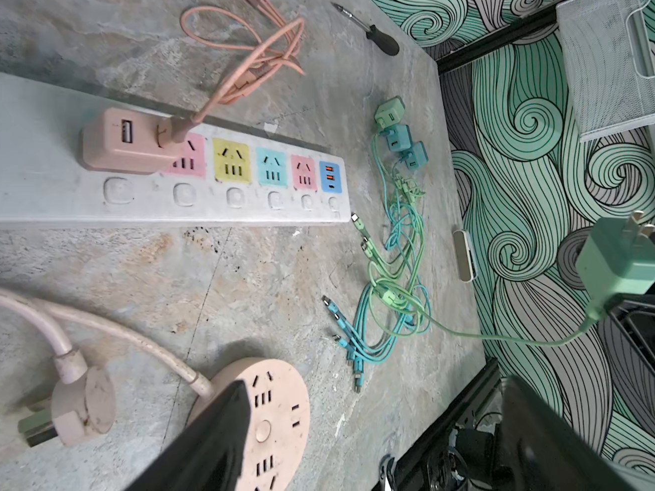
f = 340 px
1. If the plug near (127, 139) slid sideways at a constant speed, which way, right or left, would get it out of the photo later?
right
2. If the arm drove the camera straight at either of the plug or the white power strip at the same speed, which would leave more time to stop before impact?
the white power strip
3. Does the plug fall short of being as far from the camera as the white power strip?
yes
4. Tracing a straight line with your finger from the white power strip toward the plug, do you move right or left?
left
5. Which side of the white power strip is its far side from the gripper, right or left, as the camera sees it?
left
